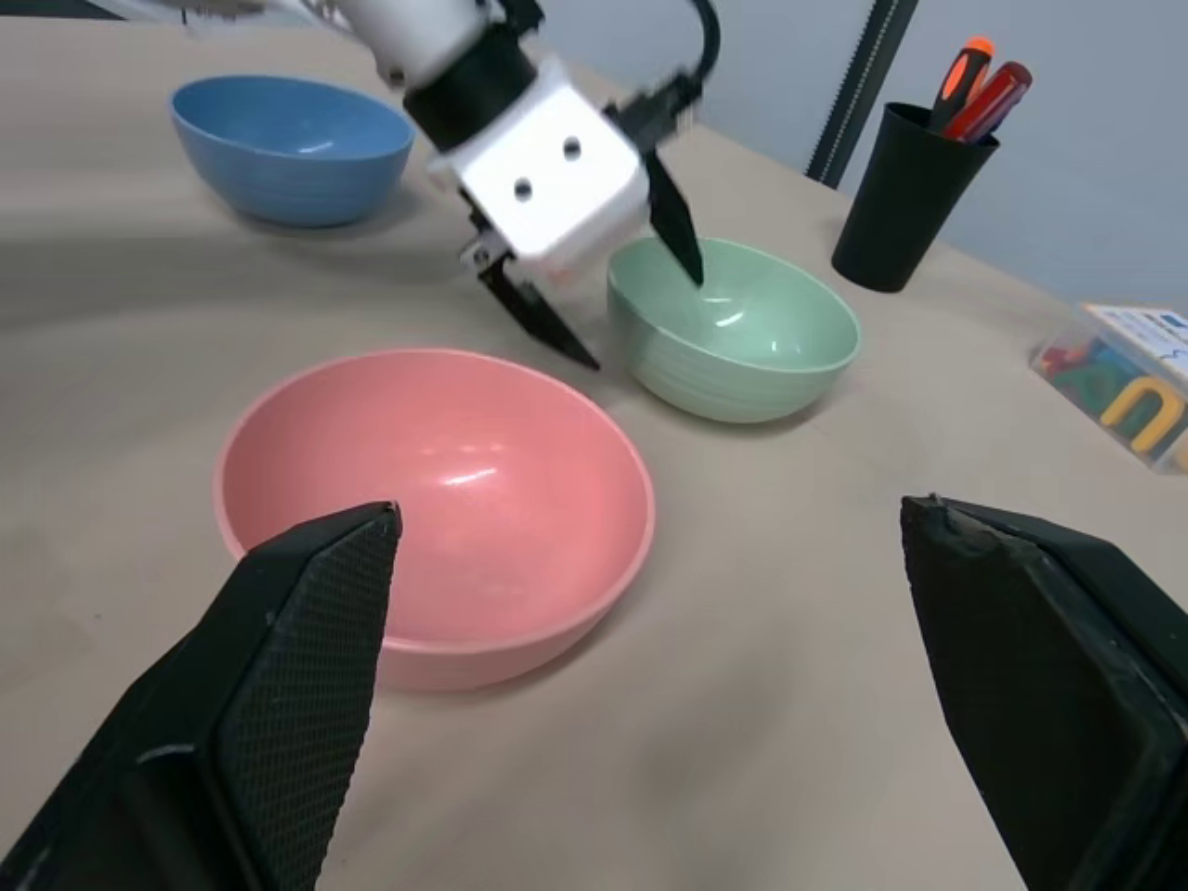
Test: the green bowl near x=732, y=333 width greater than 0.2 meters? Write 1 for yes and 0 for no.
0
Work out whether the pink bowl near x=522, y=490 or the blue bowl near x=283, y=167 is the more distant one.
the blue bowl
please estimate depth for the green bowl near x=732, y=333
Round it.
0.40 meters
